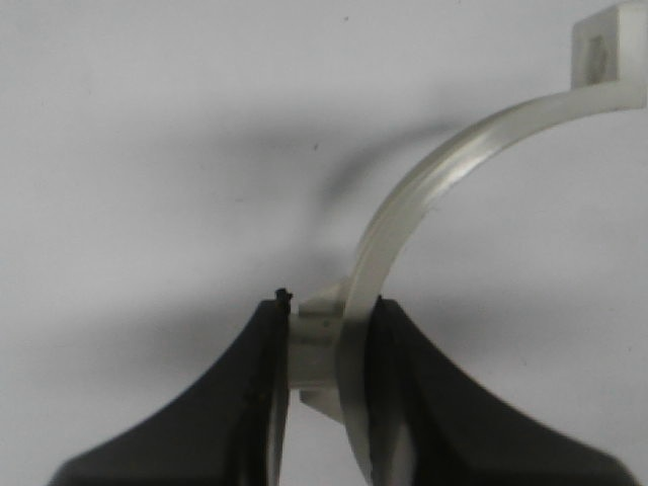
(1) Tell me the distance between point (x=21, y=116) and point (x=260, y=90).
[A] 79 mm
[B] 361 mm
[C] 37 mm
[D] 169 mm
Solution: A
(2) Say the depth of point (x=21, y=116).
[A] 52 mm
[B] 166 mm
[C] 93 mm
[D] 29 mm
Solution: B
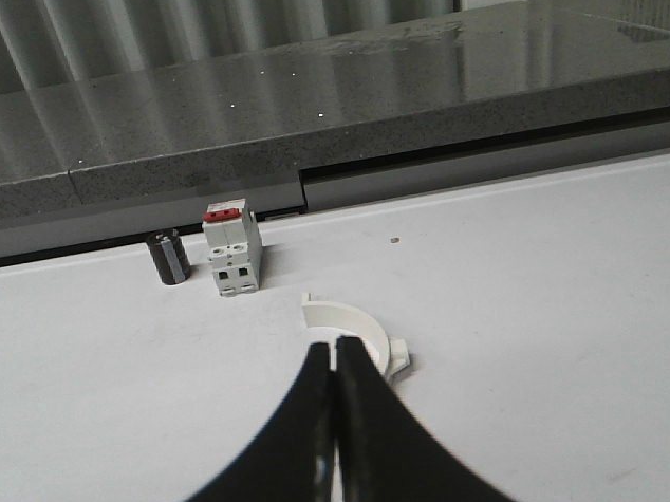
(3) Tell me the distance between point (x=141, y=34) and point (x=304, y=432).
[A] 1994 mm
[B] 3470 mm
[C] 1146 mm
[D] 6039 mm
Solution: C
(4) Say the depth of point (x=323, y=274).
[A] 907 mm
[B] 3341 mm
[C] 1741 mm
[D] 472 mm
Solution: D
